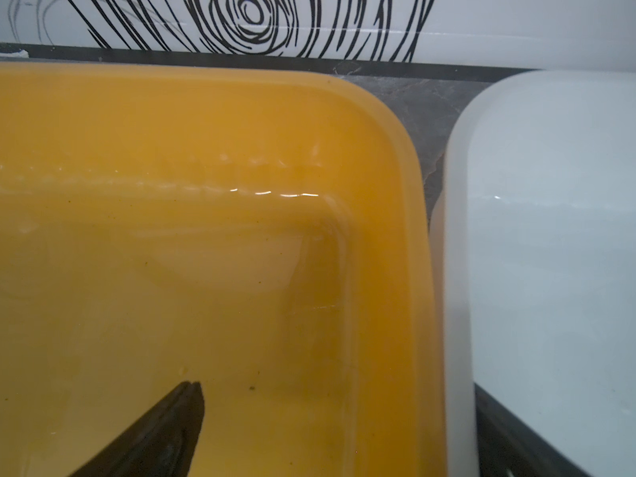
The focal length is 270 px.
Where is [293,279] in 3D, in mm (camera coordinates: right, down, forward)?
(-14, 23, 157)

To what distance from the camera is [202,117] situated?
13.7cm

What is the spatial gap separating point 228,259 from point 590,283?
0.209 m

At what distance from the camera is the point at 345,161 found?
5.45 inches

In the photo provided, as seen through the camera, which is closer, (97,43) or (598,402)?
(598,402)

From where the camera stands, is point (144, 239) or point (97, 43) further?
point (97, 43)

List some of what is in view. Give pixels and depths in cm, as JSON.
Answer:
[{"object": "yellow tray", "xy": [400, 165], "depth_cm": 10.1}]

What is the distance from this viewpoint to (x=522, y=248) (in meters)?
0.153

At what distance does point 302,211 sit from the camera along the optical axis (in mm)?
169

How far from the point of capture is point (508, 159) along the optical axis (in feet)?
0.458

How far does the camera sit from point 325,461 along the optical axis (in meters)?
0.127

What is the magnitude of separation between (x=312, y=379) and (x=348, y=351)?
0.023m

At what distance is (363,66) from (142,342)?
10.44 inches

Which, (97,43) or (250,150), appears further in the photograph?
(97,43)

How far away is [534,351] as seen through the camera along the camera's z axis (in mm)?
137

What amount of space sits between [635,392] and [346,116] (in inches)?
7.52

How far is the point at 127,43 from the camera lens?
268mm

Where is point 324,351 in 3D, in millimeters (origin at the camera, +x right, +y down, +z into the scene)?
(3, 57, 144)
